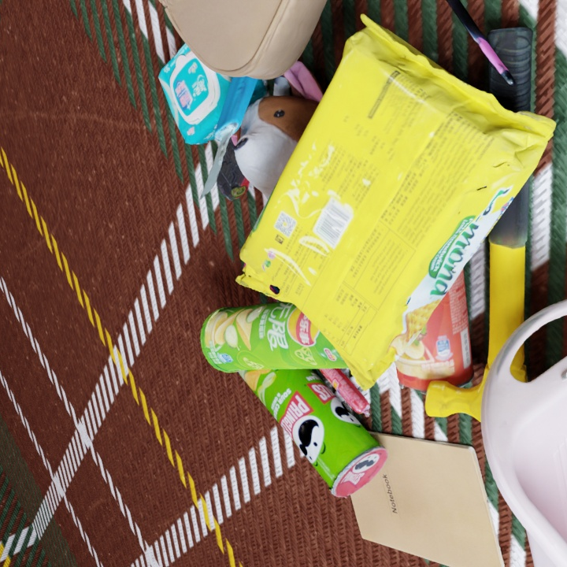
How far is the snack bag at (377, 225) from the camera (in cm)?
53.1
